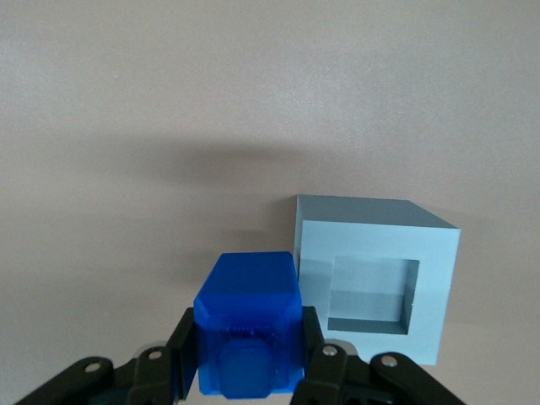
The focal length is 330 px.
| depth at point (27,135) | 25 centimeters |
| dist point (307,247) to point (89,242) | 19 centimeters |
| point (89,242) z distance from camera | 27 centimeters |
| point (52,250) observed depth | 27 centimeters |
| farther item, point (143,191) vs point (307,247) | point (143,191) |
| depth of point (349,134) | 25 centimeters |
| distance from point (143,191) to point (27,135) | 10 centimeters |
